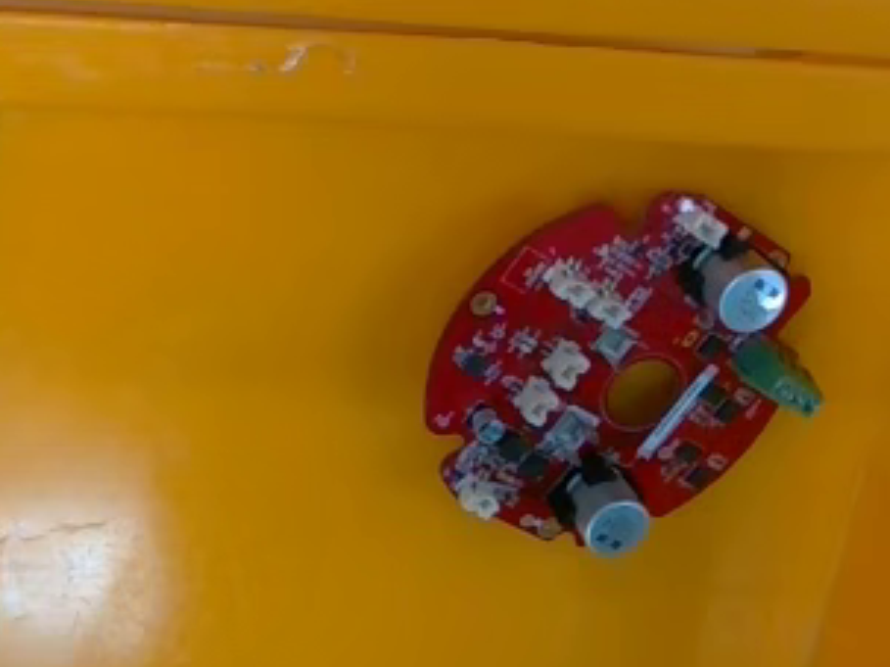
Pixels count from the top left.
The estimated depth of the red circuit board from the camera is 26.2 centimeters.
